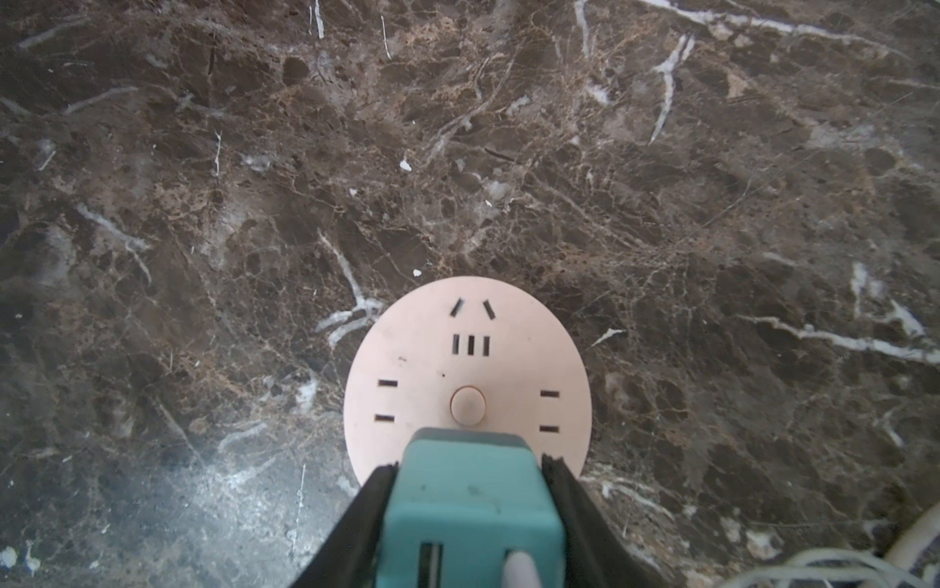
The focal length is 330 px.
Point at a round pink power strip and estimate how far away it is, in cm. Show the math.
Location: (468, 358)
Edges: (347, 382), (585, 374)
Size in pixels = √((585 − 347)² + (382 − 374)²) = 238 px
True size ≈ 9.8 cm
Depth = focal length × true size ÷ size in pixels = 330 × 9.8 ÷ 238 = 13.6 cm
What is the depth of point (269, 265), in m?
0.171
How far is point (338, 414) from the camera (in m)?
0.160
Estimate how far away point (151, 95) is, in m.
0.187
